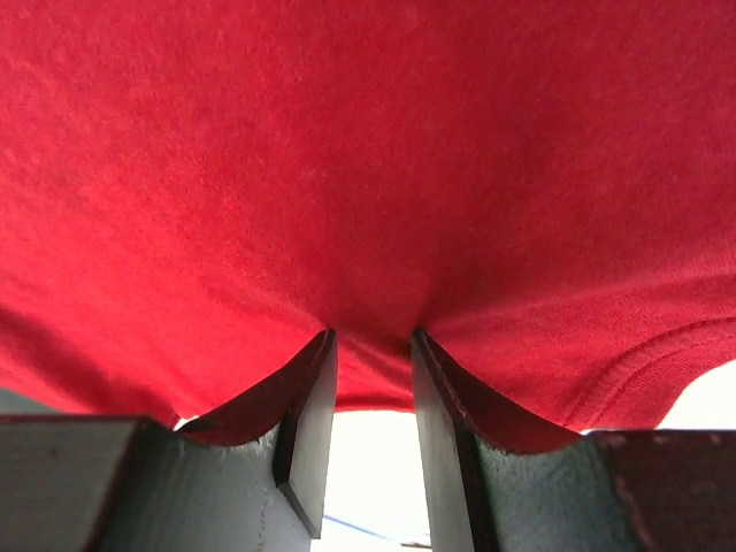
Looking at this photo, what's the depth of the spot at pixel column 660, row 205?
approximately 0.092 metres
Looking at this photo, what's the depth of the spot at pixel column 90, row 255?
approximately 0.148 metres
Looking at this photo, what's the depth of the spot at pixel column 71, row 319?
approximately 0.191 metres
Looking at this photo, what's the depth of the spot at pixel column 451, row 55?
approximately 0.080 metres
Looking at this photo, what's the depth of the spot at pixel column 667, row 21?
approximately 0.066 metres
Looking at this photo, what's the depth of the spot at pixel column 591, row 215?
approximately 0.099 metres
